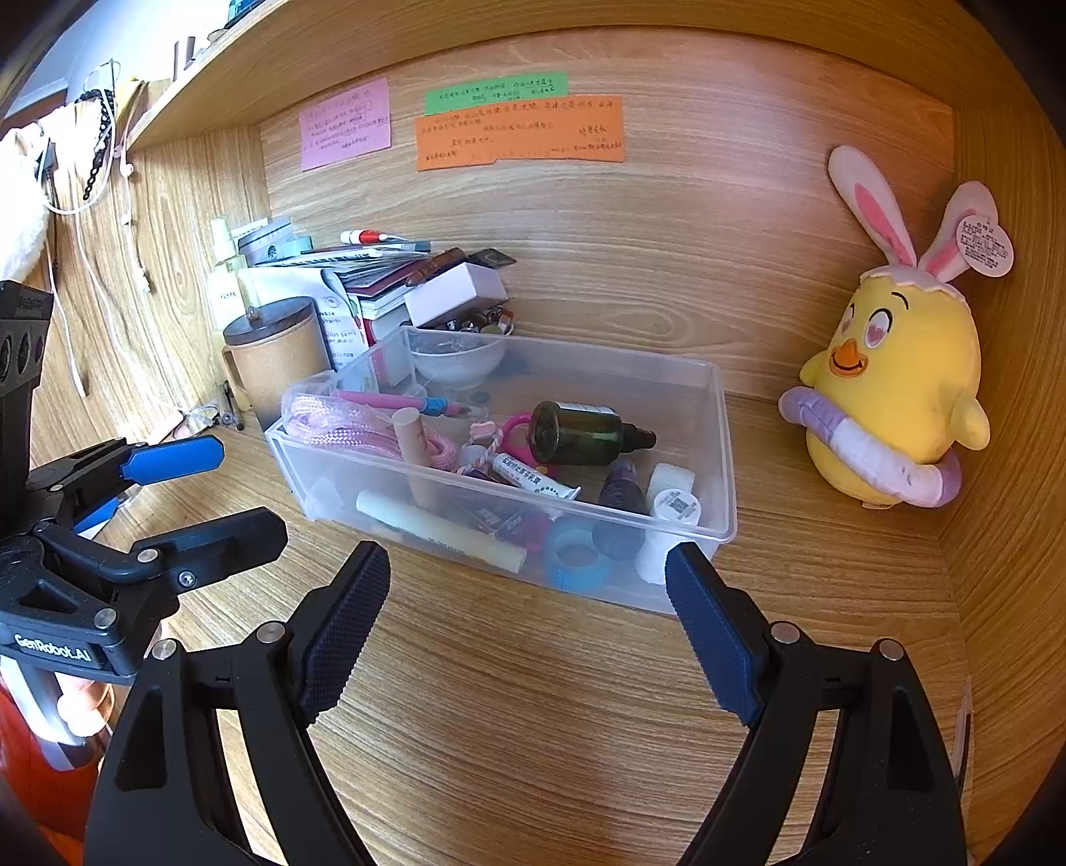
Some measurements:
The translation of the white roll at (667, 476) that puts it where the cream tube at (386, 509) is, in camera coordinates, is 15.9 centimeters to the left, 1.9 centimeters down and 0.2 centimeters back.
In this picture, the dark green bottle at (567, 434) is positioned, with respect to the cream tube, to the right.
